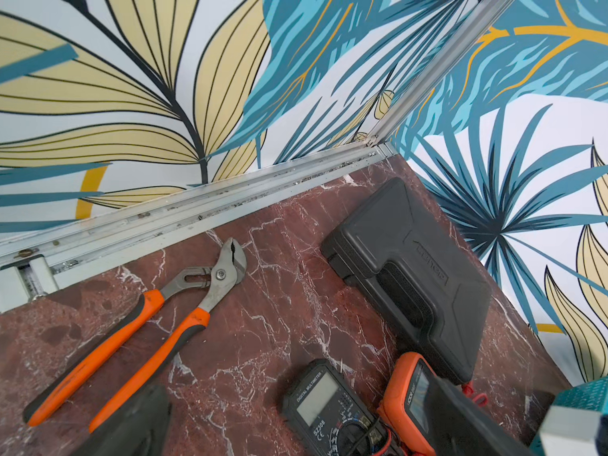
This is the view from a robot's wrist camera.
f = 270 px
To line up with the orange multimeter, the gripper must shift right.
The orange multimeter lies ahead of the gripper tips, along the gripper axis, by 109 millimeters.
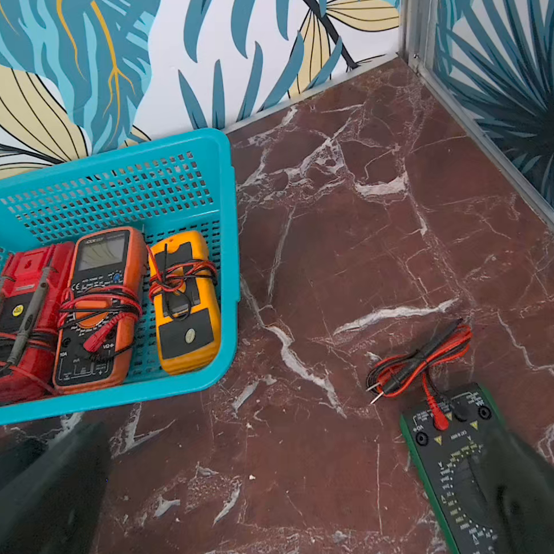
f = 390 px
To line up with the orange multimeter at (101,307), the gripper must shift left.
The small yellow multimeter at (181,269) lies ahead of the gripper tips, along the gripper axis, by 296 millimeters.
